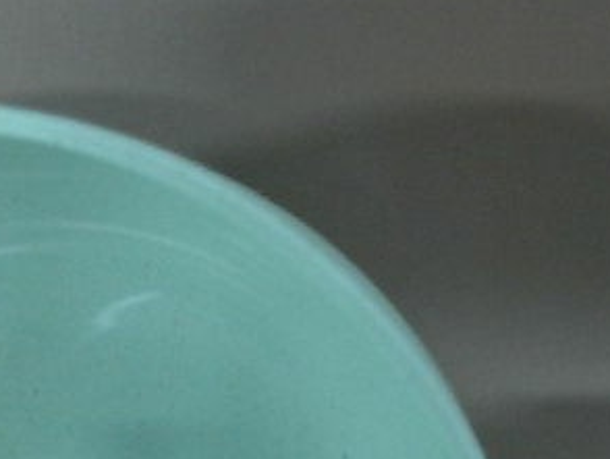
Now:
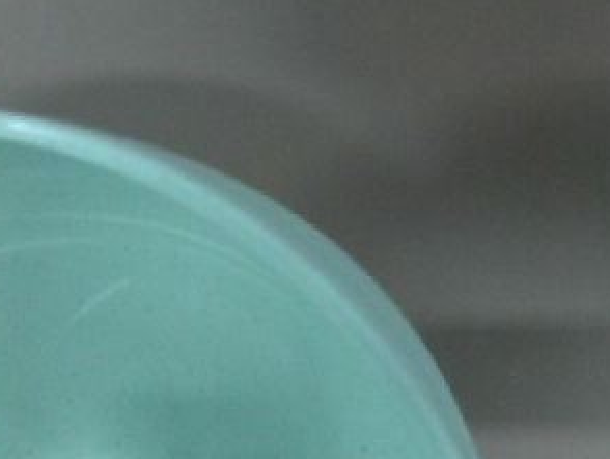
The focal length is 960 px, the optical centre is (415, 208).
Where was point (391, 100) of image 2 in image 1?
[214, 27]
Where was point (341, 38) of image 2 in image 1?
out of view
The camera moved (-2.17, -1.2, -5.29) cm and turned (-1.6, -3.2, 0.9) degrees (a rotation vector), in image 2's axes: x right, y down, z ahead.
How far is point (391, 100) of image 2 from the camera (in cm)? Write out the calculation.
Match in image 1: (214, 27)
Lens distortion: small
Corrected for the turn = (214, 27) rotated by (1.6, 3.2, -0.9) degrees = (265, 4)
Shift in x = 265 − 391 = -126 px
Pixels from centre = 265 − 415 = -150 px
Depth = (focal length × move right − pixels from centre × move ahead) ÷ shift = (960 × (-2.17) − (-150) × (-5.29)) ÷ (-126) = (-2083.2 − 793.5) ÷ (-126) = -2876.7 ÷ (-126) = 22.8 cm
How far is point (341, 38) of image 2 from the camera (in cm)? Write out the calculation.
Match in image 1: out of view, so can't triangulate
Depth by eye ≈ 22.8 cm
